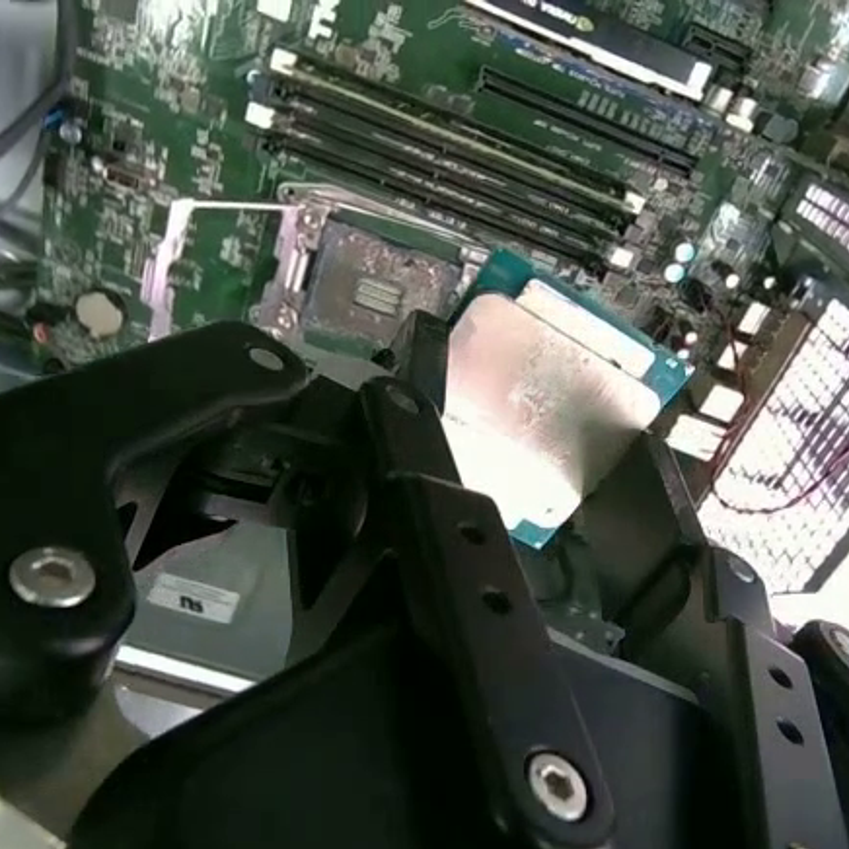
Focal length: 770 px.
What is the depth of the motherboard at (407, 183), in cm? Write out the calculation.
Real size ≈ 30.2 cm
Edges: (47, 183), (793, 183)
Apparent size = 793 - 47 = 746 px
Distance = focal length × real size / apparent size = 770 × 30.2 / 746 = 31.2 cm
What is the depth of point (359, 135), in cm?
29.9
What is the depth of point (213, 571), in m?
0.299
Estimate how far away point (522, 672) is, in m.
0.073
